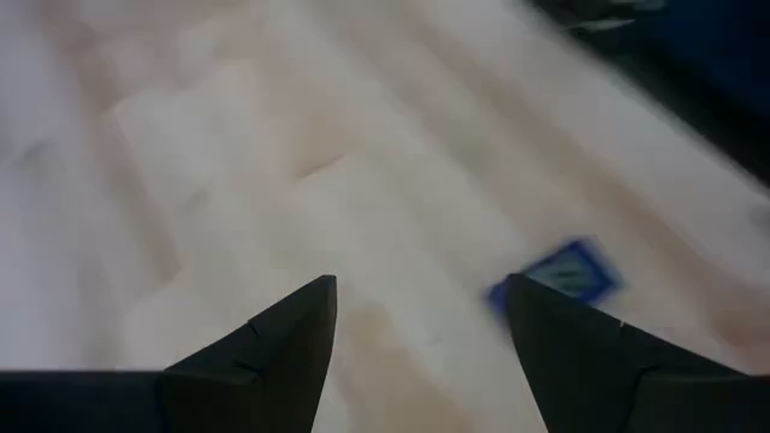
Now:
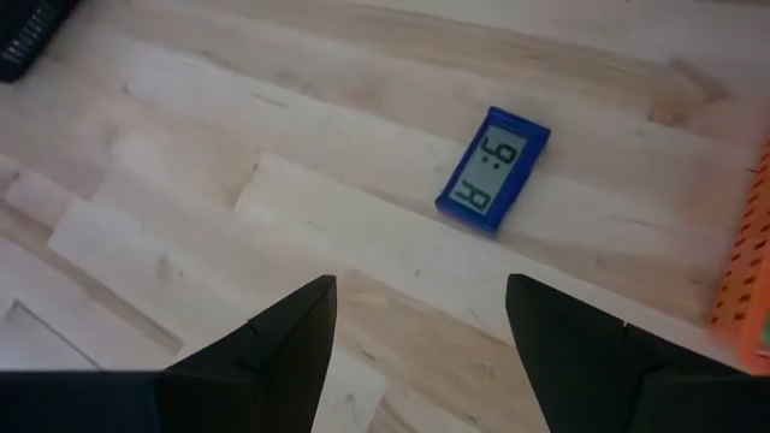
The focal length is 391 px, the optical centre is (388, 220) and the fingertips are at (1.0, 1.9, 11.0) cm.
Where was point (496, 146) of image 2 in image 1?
[564, 271]
